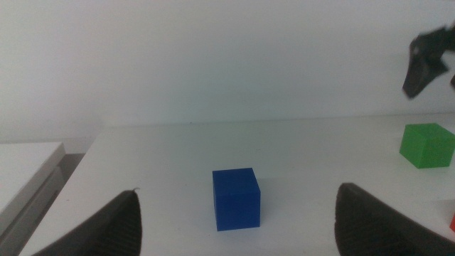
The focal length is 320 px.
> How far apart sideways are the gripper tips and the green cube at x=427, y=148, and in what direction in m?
0.280 meters to the right, approximately.
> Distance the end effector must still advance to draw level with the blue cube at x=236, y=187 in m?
0.210 meters.
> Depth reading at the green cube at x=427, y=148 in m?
Around 0.459 meters.
